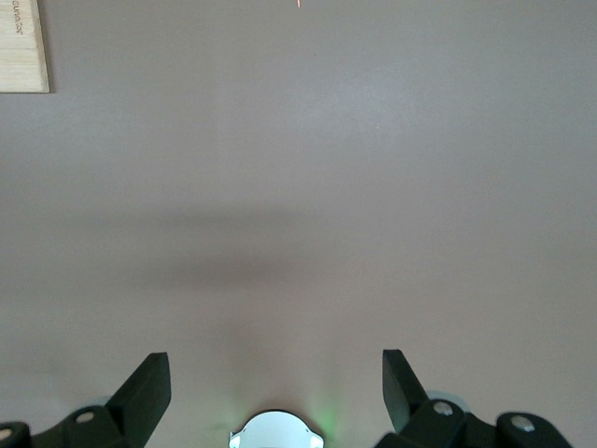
Prompt: Now determine: point <253, 25> or point <392, 410>, which is farther from the camera?
Response: The farther one is point <253, 25>.

